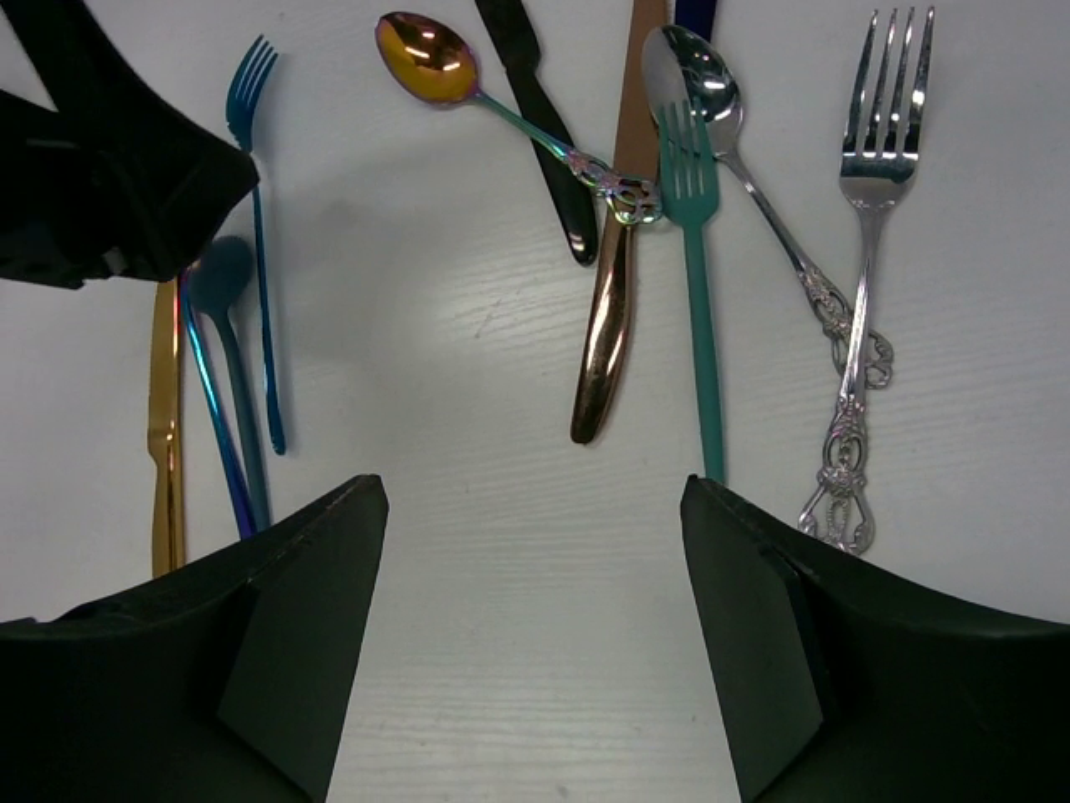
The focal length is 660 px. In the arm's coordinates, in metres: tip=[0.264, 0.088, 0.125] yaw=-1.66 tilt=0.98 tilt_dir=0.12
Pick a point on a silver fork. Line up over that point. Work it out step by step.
Silver fork: pixel (875, 171)
Going straight down, the gripper lands at: (629, 477)
Offset right in the picture ≈ 0.095 m
Offset up in the picture ≈ 0.114 m
Picture right, in the arm's axes = (cos(yaw), sin(yaw)) = (cos(-1.66), sin(-1.66)) = (-0.089, -0.996)
Picture up, in the arm's axes = (-sin(yaw), cos(yaw)) = (0.996, -0.089)
Move = offset right * picture right + offset up * picture up = 0.095 * (-0.089, -0.996) + 0.114 * (0.996, -0.089) = (0.105, -0.105) m
Goal = tip + move = (0.264, 0.088) + (0.105, -0.105) = (0.369, -0.017) m
Length of the move = sqrt(0.105^2 + (-0.105)^2) = 0.148 m
Lined up before moving (within 0.02 m)? 0.148 >= 0.02, so no
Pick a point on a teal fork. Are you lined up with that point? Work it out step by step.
Teal fork: pixel (689, 191)
Going straight down, the gripper lands at: (629, 477)
Offset right in the picture ≈ 0.028 m
Offset up in the picture ≈ 0.115 m
Picture right, in the arm's axes = (cos(yaw), sin(yaw)) = (cos(-1.66), sin(-1.66)) = (-0.089, -0.996)
Picture up, in the arm's axes = (-sin(yaw), cos(yaw)) = (0.996, -0.089)
Move = offset right * picture right + offset up * picture up = 0.028 * (-0.089, -0.996) + 0.115 * (0.996, -0.089) = (0.112, -0.038) m
Goal = tip + move = (0.264, 0.088) + (0.112, -0.038) = (0.376, 0.050) m
Length of the move = sqrt(0.112^2 + (-0.038)^2) = 0.118 m
Lined up (within 0.02 m)? 0.118 >= 0.02, so no
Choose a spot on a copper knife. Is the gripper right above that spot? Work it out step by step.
Copper knife: pixel (637, 134)
Going straight down, the gripper lands at: (629, 477)
Offset right in the picture ≈ 0.007 m
Offset up in the picture ≈ 0.143 m
Picture right, in the arm's axes = (cos(yaw), sin(yaw)) = (cos(-1.66), sin(-1.66)) = (-0.089, -0.996)
Picture up, in the arm's axes = (-sin(yaw), cos(yaw)) = (0.996, -0.089)
Move = offset right * picture right + offset up * picture up = 0.007 * (-0.089, -0.996) + 0.143 * (0.996, -0.089) = (0.142, -0.020) m
Goal = tip + move = (0.264, 0.088) + (0.142, -0.020) = (0.406, 0.068) m
Length of the move = sqrt(0.142^2 + (-0.020)^2) = 0.143 m
Lined up (within 0.02 m)? 0.143 >= 0.02, so no
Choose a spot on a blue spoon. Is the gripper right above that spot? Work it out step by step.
Blue spoon: pixel (221, 276)
Going straight down, the gripper lands at: (629, 477)
Offset right in the picture ≈ -0.204 m
Offset up in the picture ≈ 0.101 m
Picture right, in the arm's axes = (cos(yaw), sin(yaw)) = (cos(-1.66), sin(-1.66)) = (-0.089, -0.996)
Picture up, in the arm's axes = (-sin(yaw), cos(yaw)) = (0.996, -0.089)
Move = offset right * picture right + offset up * picture up = -0.204 * (-0.089, -0.996) + 0.101 * (0.996, -0.089) = (0.119, 0.194) m
Goal = tip + move = (0.264, 0.088) + (0.119, 0.194) = (0.383, 0.282) m
Length of the move = sqrt(0.119^2 + 0.194^2) = 0.228 m
Lined up (within 0.02 m)? 0.228 >= 0.02, so no
